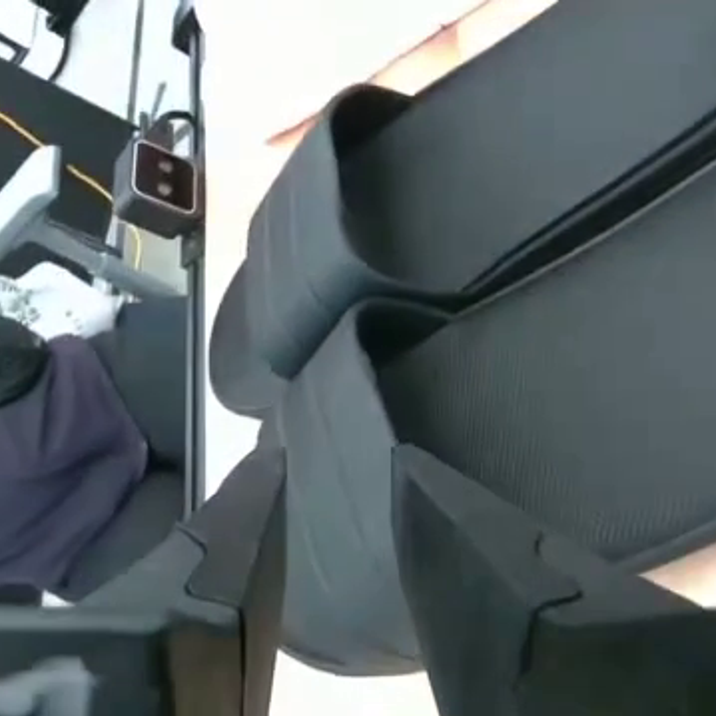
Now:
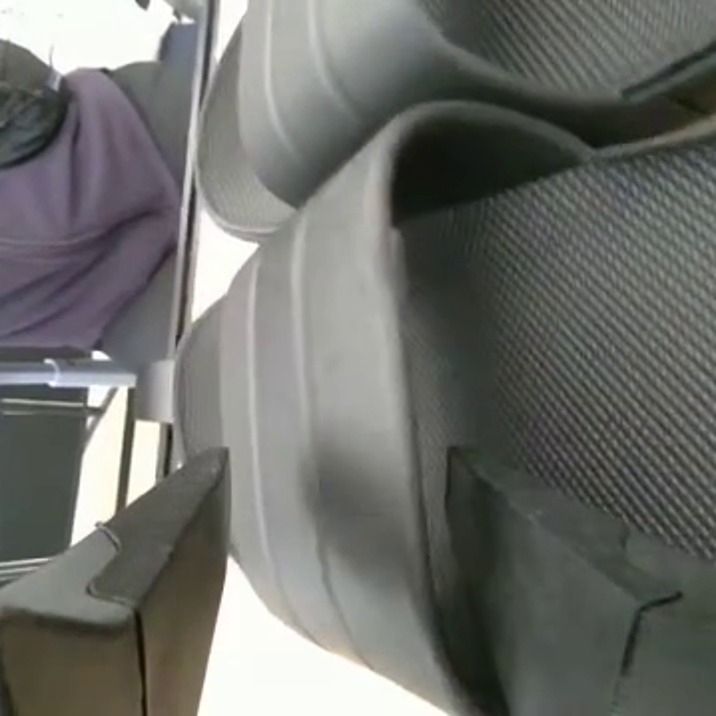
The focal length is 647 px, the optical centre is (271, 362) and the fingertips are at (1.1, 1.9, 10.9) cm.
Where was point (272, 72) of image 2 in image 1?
[271, 298]
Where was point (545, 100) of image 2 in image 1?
[423, 294]
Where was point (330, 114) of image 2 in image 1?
[313, 314]
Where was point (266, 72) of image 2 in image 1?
[267, 300]
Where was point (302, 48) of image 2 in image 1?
[292, 280]
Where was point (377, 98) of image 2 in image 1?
[339, 300]
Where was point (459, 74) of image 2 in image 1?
[377, 284]
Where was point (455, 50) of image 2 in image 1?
[373, 272]
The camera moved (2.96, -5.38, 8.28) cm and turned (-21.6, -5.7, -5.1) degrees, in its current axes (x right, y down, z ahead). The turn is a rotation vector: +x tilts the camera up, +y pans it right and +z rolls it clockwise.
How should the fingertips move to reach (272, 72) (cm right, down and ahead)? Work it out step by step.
Match in image 1: (271, 298)
Lens distortion: small
Without the rotation = (271, 298) rotated by (21.6, 5.7, 5.1) degrees = (359, 31)
Parallax in x = 359 - 272 = 87 px
Pixels from centre = 359 - 271 = 88 px
Depth = (focal length · move right - pixels from centre · move ahead) / parallax = (647 · 2.96 - 88 · 8.28) / 87 = (1915.12 - 728.64) / 87 = 1186.48 / 87 = 13.6 cm
Right of the camera = (x - centre x) · depth / focal length = (272 - 271) · 13.6 / 647 = 0.0 cm
Down from the camera = (y - centre y) · depth / focal length = (72 - 362) · 13.6 / 647 = -6.1 cm
From the fingertips = (right, down, depth) - fingertips = (0.0, -6.1, 13.6) - (1.1, 1.9, 10.9) = (-1.1, -8.0, 2.7) cm
Between the fingers? no
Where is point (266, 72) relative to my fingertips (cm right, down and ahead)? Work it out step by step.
Match in image 1: (267, 300)
Lens distortion: small
Without the rotation = (267, 300) rotated by (21.6, 5.7, 5.1) degrees = (354, 33)
Parallax in x = 354 - 266 = 88 px
Pixels from centre = 354 - 271 = 83 px
Depth = (focal length · move right - pixels from centre · move ahead) / parallax = (647 · 2.96 - 83 · 8.28) / 88 = (1915.12 - 687.24) / 88 = 1227.88 / 88 = 14.0 cm
Right of the camera = (x - centre x) · depth / focal length = (266 - 271) · 14.0 / 647 = -0.1 cm
Down from the camera = (y - centre y) · depth / focal length = (72 - 362) · 14.0 / 647 = -6.3 cm
From the fingertips = (right, down, depth) - fingertips = (-0.1, -6.3, 14.0) - (1.1, 1.9, 10.9) = (-1.2, -8.2, 3.1) cm
Between the fingers? no
